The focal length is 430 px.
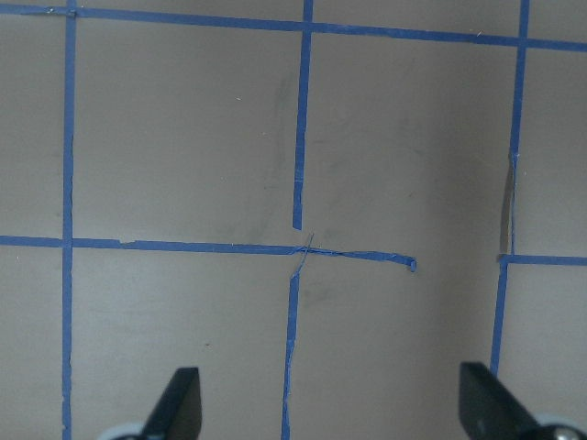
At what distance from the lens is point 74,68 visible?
44.4 centimetres

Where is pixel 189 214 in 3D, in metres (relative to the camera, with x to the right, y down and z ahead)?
(-0.116, -0.006, 0.466)

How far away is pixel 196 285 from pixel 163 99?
20.4 cm

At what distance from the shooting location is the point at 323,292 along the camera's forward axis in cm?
48.2

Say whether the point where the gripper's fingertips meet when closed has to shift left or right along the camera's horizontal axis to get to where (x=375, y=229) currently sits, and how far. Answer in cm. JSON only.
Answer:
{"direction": "right", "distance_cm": 7.8}

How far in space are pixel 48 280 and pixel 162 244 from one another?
131 millimetres

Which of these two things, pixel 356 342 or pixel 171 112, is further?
pixel 356 342

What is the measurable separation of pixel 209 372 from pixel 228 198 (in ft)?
0.654

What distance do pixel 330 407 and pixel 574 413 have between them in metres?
0.298

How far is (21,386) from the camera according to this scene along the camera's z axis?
475 millimetres

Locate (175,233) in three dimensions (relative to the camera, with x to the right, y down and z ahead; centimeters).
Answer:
(-13.1, 1.4, 46.7)

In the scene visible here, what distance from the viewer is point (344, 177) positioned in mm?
471

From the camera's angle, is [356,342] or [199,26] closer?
[199,26]

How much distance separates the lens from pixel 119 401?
1.584 feet

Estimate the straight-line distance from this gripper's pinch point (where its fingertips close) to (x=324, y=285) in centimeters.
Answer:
32.2

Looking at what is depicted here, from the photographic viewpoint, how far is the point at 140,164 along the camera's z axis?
45.7cm

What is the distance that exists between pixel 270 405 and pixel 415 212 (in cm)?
27.7

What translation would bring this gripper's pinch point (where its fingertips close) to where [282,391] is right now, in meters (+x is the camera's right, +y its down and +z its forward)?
(-0.027, 0.140, 0.331)

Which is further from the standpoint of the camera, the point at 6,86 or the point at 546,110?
the point at 546,110

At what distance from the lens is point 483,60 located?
0.467 metres

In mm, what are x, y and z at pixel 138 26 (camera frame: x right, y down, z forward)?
(-164, -202, 443)

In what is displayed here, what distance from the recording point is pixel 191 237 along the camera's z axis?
468 millimetres

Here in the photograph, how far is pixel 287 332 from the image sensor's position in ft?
1.588

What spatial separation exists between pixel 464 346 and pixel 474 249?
0.373ft

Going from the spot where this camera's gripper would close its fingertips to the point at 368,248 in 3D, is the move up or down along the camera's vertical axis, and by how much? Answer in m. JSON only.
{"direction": "up", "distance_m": 0.025}
